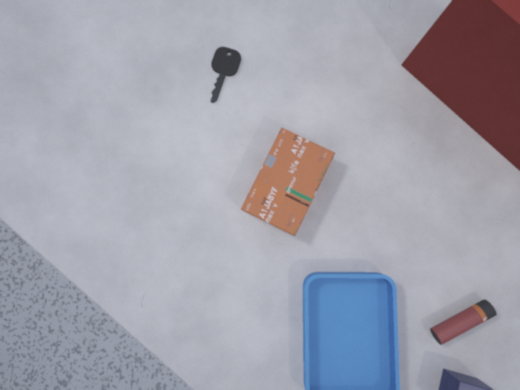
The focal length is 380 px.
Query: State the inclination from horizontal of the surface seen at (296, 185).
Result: 0°
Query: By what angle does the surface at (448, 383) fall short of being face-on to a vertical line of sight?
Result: 90°
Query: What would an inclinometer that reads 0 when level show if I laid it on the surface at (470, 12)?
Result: 90°
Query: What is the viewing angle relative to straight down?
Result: 6°
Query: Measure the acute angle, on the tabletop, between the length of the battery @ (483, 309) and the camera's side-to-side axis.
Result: 28°
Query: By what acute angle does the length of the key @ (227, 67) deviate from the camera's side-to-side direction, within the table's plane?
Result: 72°
